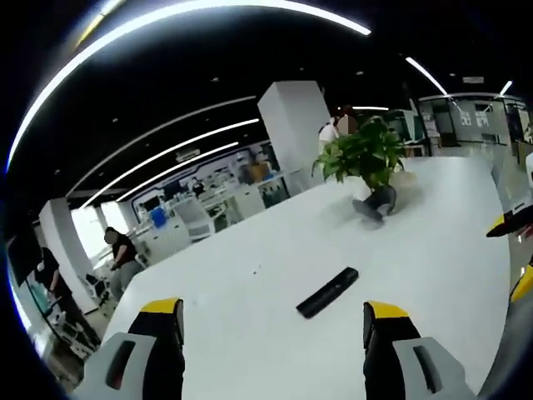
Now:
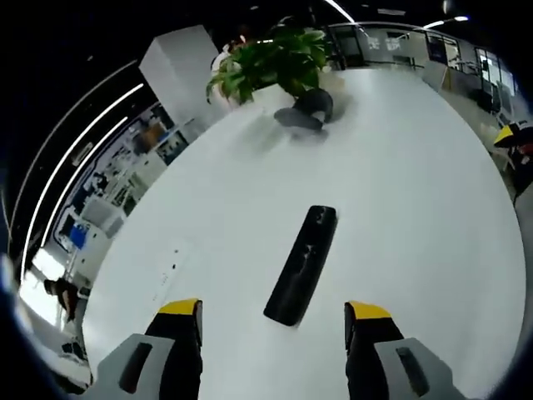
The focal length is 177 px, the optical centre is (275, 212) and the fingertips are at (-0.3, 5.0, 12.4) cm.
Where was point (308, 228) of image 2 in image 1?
[340, 277]
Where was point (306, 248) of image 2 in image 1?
[335, 286]
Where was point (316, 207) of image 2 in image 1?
[349, 268]
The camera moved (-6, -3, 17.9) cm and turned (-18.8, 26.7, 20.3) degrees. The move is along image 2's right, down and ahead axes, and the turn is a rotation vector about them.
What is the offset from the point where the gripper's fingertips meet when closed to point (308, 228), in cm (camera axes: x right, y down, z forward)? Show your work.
Same point in image 1: (340, 277)
Lens distortion: too large to triangulate
Depth by eye ≈ 22.4 cm
Right of the camera = (x - centre x) * depth / focal length = (308 - 275) * 22.4 / 177 = 4.2 cm
Down from the camera = (y - centre y) * depth / focal length = (228 - 212) * 22.4 / 177 = 2.0 cm
From the fingertips = (right, down, depth) - fingertips = (4.2, 2.0, 22.4) - (-0.3, 5.0, 12.4) = (4.5, -3.0, 10.0) cm
Between the fingers? no
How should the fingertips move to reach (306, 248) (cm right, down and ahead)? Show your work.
Same point in image 1: (335, 286)
Lens distortion: too large to triangulate
Depth by eye ≈ 20.8 cm
Right of the camera ≈ 3.8 cm
Down from the camera ≈ 4.4 cm
From the fingertips = (right, down, depth) - fingertips = (3.8, 4.4, 20.8) - (-0.3, 5.0, 12.4) = (4.1, -0.6, 8.4) cm
Between the fingers? no
